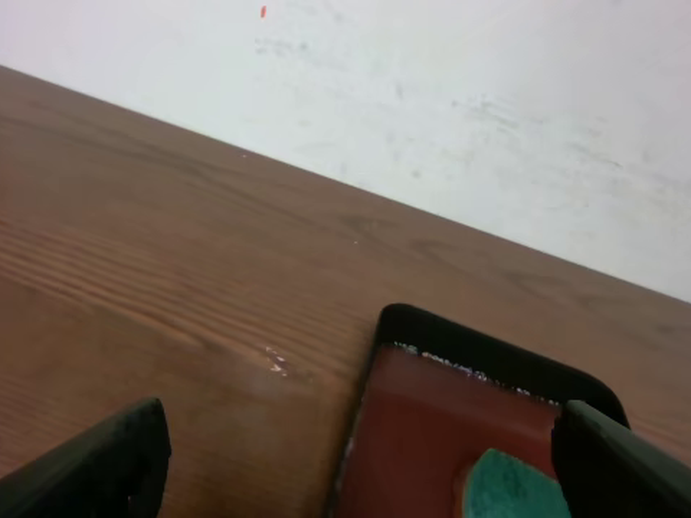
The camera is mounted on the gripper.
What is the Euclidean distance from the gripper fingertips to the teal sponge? 20.2 cm
